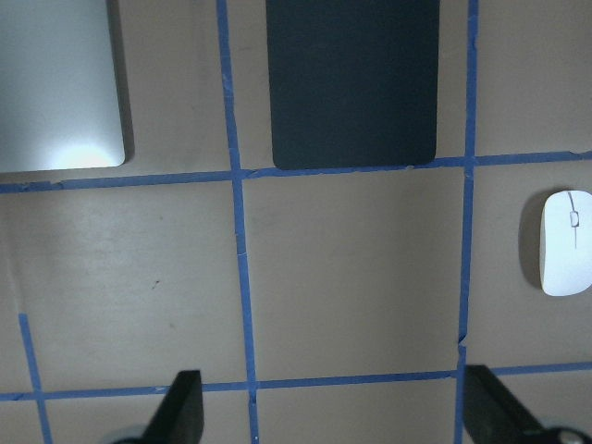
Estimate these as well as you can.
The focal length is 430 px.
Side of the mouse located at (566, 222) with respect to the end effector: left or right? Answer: right
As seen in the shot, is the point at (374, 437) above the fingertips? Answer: no
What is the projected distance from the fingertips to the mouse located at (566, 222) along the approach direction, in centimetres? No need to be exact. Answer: 28
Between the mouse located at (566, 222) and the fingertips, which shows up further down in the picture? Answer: the fingertips
